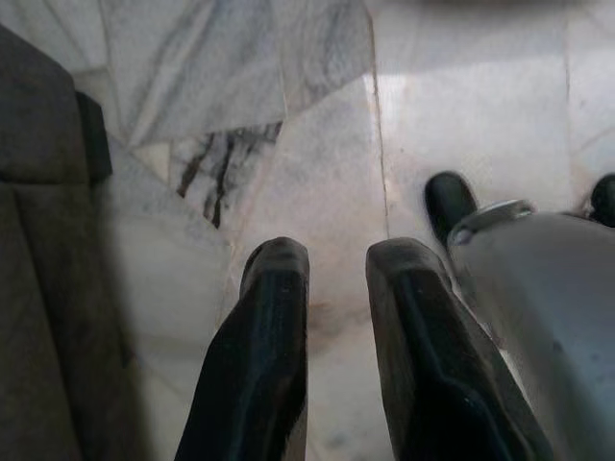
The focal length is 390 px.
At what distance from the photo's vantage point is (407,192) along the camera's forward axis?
1.951 ft

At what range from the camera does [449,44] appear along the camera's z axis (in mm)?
561

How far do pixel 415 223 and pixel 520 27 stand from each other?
0.31 m

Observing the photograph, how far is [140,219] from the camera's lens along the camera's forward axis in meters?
0.67

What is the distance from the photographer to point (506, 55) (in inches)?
21.80

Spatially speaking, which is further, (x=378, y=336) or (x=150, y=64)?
(x=150, y=64)

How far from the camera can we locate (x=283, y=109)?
0.60m

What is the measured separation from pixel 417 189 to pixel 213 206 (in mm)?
330

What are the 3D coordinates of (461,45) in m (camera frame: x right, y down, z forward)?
(0.218, -0.263, 0.559)

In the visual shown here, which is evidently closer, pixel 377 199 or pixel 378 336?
pixel 378 336

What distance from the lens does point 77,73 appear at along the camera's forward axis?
653mm

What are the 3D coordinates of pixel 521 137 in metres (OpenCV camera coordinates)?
(0.307, -0.130, 0.565)

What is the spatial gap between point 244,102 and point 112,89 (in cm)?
23.3

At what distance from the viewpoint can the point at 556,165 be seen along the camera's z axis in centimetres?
56.4

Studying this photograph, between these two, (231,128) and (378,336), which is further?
(231,128)

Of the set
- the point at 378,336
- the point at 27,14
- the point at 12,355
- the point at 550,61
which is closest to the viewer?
the point at 378,336

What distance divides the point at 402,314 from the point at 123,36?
727 mm

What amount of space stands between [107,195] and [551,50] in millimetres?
735

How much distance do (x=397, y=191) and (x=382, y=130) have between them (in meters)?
0.10

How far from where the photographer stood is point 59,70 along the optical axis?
544 millimetres

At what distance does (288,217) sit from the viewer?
62.5cm

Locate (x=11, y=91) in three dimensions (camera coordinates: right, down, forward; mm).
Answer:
(-358, -160, 458)

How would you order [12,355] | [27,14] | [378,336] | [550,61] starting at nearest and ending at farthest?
[378,336], [12,355], [550,61], [27,14]
